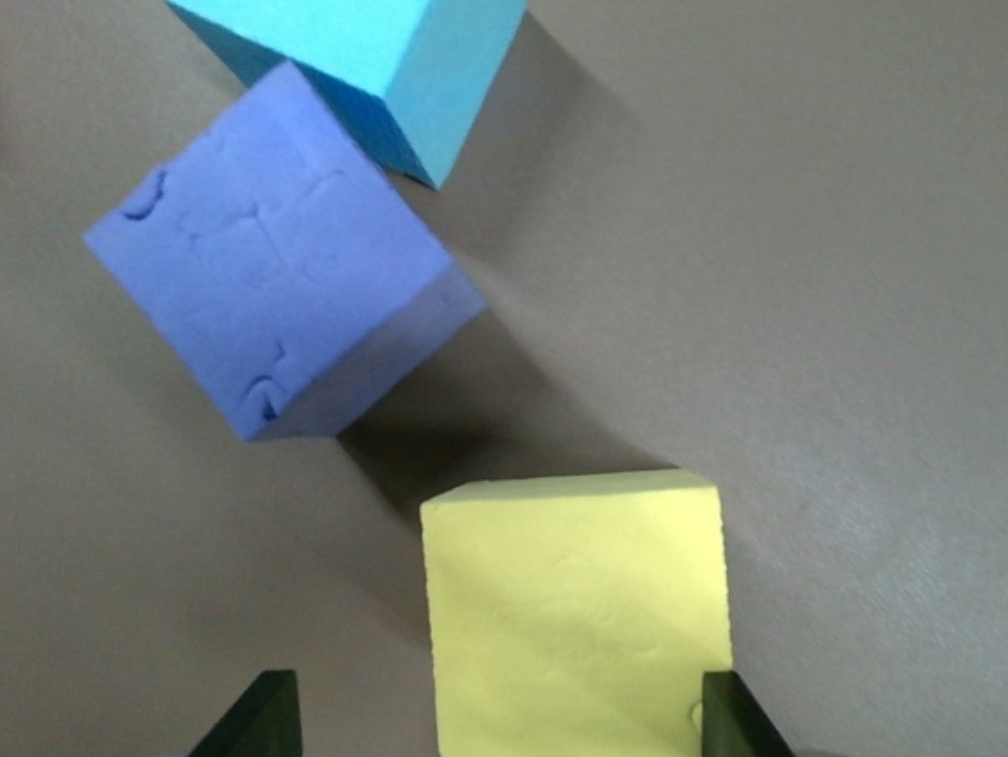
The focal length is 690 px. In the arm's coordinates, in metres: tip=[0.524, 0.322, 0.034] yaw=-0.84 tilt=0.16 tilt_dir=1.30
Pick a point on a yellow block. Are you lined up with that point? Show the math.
Yellow block: pixel (575, 619)
Going straight down, the gripper lands at: (502, 676)
Error right in the picture ≈ 0.020 m
Error up in the picture ≈ 0.019 m
Picture right, in the arm's axes = (cos(yaw), sin(yaw)) = (cos(-0.84), sin(-0.84)) = (0.667, -0.745)
Picture up, in the arm's axes = (-sin(yaw), cos(yaw)) = (0.745, 0.667)
Move = error right * picture right + error up * picture up = 0.020 * (0.667, -0.745) + 0.019 * (0.745, 0.667) = (0.027, -0.002) m
Target = tip + move = (0.524, 0.322) + (0.027, -0.002) = (0.551, 0.320) m
Distance to move = sqrt(0.027^2 + (-0.002)^2) = 0.027 m
Lined up (within 0.02 m)? 0.027 >= 0.02, so no
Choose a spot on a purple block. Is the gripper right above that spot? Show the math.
Purple block: pixel (267, 290)
Going straight down, the gripper lands at: (502, 676)
Error right in the picture ≈ -0.047 m
Error up in the picture ≈ 0.090 m
Picture right, in the arm's axes = (cos(yaw), sin(yaw)) = (cos(-0.84), sin(-0.84)) = (0.667, -0.745)
Picture up, in the arm's axes = (-sin(yaw), cos(yaw)) = (0.745, 0.667)
Move = error right * picture right + error up * picture up = -0.047 * (0.667, -0.745) + 0.090 * (0.745, 0.667) = (0.036, 0.095) m
Target = tip + move = (0.524, 0.322) + (0.036, 0.095) = (0.560, 0.417) m
Distance to move = sqrt(0.036^2 + 0.095^2) = 0.102 m
Lined up (within 0.02 m)? 0.102 >= 0.02, so no
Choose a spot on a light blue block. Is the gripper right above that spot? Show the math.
Light blue block: pixel (356, 64)
Going straight down, the gripper lands at: (502, 676)
Error right in the picture ≈ -0.027 m
Error up in the picture ≈ 0.139 m
Picture right, in the arm's axes = (cos(yaw), sin(yaw)) = (cos(-0.84), sin(-0.84)) = (0.667, -0.745)
Picture up, in the arm's axes = (-sin(yaw), cos(yaw)) = (0.745, 0.667)
Move = error right * picture right + error up * picture up = -0.027 * (0.667, -0.745) + 0.139 * (0.745, 0.667) = (0.086, 0.113) m
Target = tip + move = (0.524, 0.322) + (0.086, 0.113) = (0.610, 0.435) m
Distance to move = sqrt(0.086^2 + 0.113^2) = 0.142 m
Lined up (within 0.02 m)? 0.142 >= 0.02, so no
